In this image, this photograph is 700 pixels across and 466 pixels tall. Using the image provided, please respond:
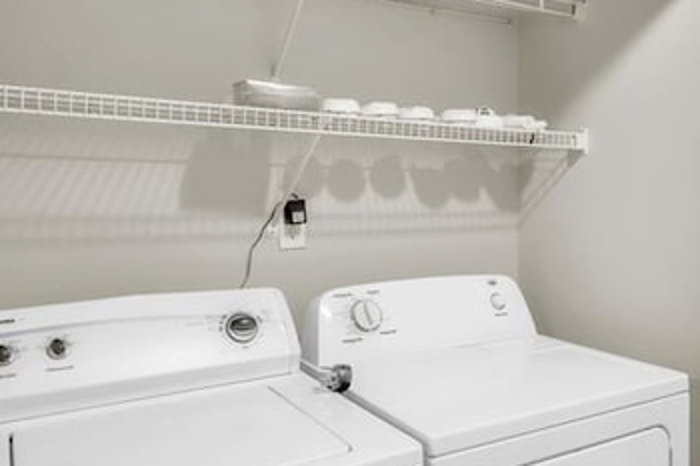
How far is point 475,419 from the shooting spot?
1.22 metres

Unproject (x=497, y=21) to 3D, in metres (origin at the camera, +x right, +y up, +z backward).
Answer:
(0.56, 0.79, -2.30)

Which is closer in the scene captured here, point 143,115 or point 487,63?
point 143,115

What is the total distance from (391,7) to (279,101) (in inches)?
29.4

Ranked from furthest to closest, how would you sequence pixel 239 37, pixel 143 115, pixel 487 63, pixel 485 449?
pixel 487 63
pixel 239 37
pixel 143 115
pixel 485 449

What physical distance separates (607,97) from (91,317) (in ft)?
5.25

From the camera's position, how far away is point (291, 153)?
1924 millimetres

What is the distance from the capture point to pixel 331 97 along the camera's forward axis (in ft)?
6.50

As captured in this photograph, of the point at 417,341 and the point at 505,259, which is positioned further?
the point at 505,259

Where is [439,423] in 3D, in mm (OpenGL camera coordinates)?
(177, -370, -1209)

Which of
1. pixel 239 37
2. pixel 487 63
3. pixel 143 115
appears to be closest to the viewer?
pixel 143 115

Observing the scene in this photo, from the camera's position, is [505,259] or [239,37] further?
[505,259]

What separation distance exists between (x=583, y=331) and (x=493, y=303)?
0.38 meters

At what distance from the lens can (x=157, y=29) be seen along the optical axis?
1.74 m

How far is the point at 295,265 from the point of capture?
1944mm

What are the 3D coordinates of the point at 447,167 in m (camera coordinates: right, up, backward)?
(0.35, 0.23, -2.18)

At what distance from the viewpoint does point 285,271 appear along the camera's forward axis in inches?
75.9

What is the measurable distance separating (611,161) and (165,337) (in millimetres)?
1410

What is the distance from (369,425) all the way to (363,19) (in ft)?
4.37

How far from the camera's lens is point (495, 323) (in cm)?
189

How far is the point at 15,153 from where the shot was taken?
1608mm

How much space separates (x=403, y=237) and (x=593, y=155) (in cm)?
69

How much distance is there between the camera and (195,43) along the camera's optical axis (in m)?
1.79
